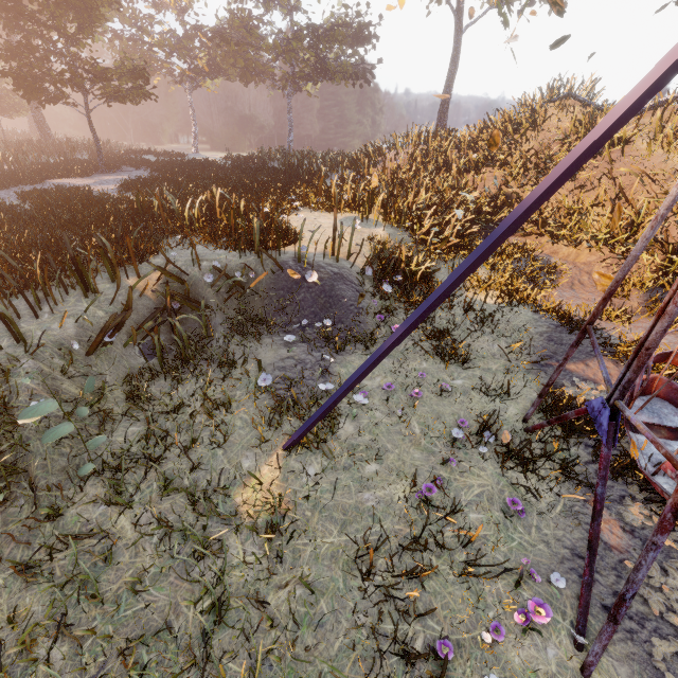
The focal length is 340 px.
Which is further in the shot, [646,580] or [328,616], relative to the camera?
[646,580]

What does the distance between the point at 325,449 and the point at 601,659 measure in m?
3.41

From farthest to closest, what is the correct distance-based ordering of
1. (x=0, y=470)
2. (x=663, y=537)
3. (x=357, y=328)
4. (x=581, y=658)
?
(x=357, y=328) > (x=0, y=470) > (x=581, y=658) > (x=663, y=537)

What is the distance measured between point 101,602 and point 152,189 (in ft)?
51.2

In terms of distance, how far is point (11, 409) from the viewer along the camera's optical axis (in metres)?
4.41

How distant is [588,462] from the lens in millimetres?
4988

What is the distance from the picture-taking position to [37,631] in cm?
315

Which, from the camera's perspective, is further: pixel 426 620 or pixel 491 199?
pixel 491 199

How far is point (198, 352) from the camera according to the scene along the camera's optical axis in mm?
6559

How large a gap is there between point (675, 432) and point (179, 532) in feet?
22.8

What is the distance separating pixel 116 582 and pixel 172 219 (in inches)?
414

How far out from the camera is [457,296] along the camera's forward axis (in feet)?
26.9

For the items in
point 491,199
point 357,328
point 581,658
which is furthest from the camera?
point 491,199

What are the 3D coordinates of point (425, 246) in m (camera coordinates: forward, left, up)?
(11.17, -2.85, 3.05)

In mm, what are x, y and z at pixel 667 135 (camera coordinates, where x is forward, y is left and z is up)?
(11516, -11174, 6927)

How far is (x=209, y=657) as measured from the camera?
296cm

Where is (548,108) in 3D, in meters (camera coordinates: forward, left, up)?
(14.87, -9.18, 10.11)

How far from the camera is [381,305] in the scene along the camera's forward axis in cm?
771

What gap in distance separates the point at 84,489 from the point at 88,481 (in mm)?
117

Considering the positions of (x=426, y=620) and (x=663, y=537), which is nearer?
(x=663, y=537)

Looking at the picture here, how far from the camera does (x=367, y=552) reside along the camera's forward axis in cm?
377

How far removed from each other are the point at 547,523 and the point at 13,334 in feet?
25.7

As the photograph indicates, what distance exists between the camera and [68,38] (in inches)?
664
